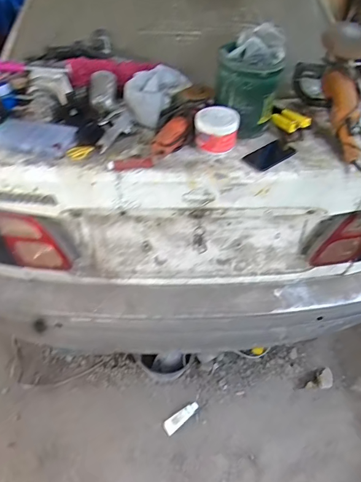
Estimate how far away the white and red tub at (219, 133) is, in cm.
101.1
